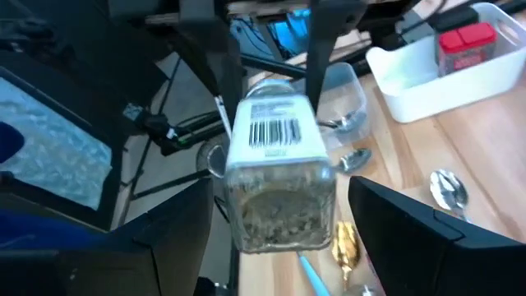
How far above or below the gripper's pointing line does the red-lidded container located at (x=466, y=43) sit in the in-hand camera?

5.9 cm up

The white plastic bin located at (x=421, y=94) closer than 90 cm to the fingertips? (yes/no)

Yes

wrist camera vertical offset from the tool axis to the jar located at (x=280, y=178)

0.9 cm up

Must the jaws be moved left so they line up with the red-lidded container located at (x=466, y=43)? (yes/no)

No

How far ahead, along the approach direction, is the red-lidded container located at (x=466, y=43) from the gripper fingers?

Approximately 32.2 cm

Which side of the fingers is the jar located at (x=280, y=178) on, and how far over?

0.3 cm left

